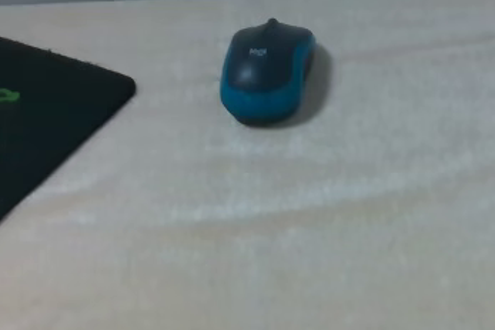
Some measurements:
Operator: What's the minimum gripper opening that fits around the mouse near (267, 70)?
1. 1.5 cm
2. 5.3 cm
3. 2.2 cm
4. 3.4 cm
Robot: 2
